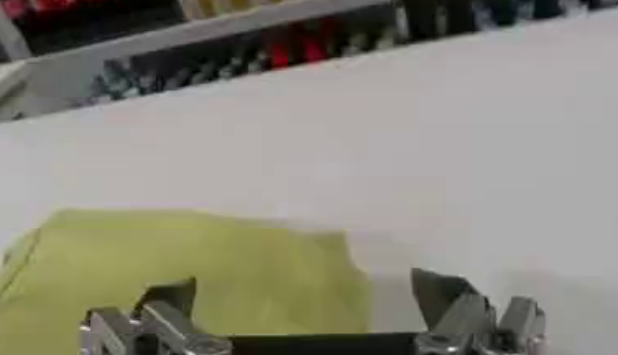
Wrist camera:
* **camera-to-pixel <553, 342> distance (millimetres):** 229
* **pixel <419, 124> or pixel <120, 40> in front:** pixel <419, 124>
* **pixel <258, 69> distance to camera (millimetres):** 1192
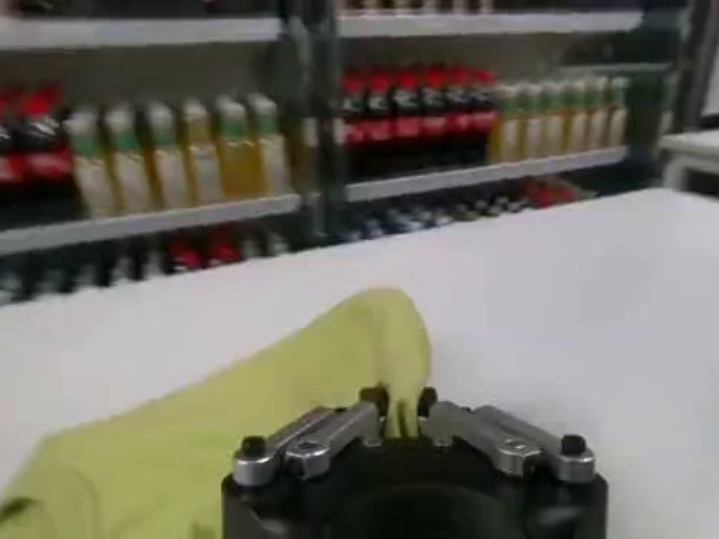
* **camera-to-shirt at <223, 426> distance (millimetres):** 335
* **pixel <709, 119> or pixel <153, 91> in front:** pixel <153, 91>
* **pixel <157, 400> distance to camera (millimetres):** 362
